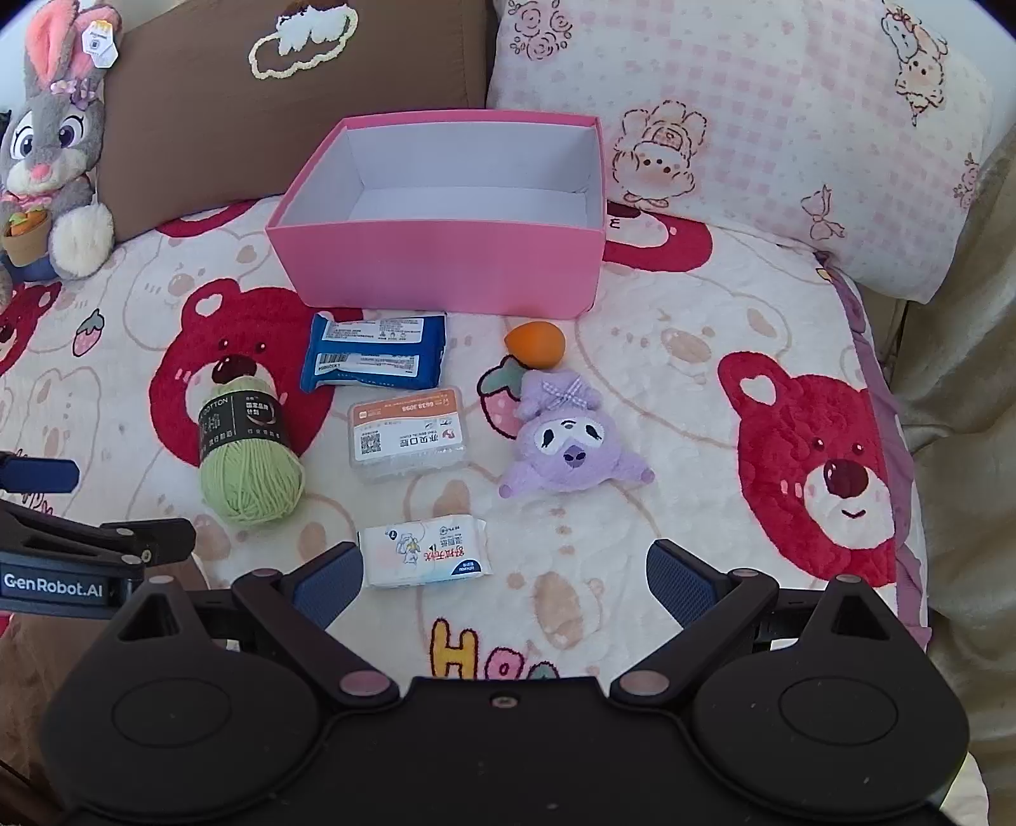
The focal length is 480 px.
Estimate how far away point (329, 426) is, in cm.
37.9
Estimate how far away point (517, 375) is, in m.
0.396
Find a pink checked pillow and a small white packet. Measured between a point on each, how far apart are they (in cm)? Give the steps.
Pink checked pillow: at (830, 124), depth ≈ 33.1 cm
Small white packet: at (442, 549), depth ≈ 30.9 cm
Difference across the image ≈ 57.0 cm
Depth difference = 33.1 - 30.9 = 2.2 cm
Straight-line distance = sqrt(difference across the image^2 + depth difference^2) = sqrt(57.0^2 + 2.2^2) = 57.0 cm
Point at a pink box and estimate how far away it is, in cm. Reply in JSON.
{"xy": [428, 182], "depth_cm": 50.2}
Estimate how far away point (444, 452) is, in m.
0.338
